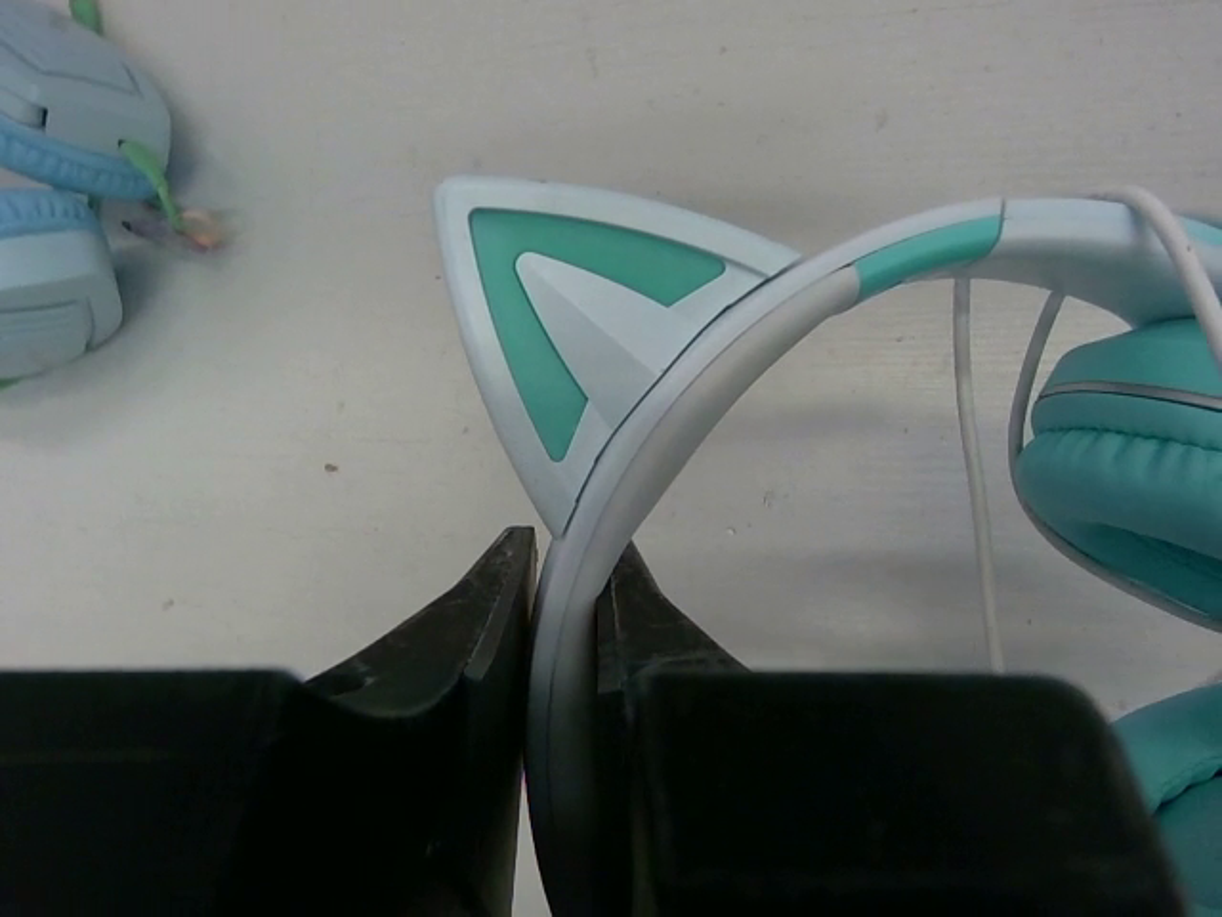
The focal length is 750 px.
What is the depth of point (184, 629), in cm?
37.5
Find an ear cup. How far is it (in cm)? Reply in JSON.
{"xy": [1117, 469], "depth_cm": 12.1}
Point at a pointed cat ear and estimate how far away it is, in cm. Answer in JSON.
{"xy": [583, 287], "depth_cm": 10.8}
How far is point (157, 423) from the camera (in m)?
0.376
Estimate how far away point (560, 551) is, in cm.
10.9
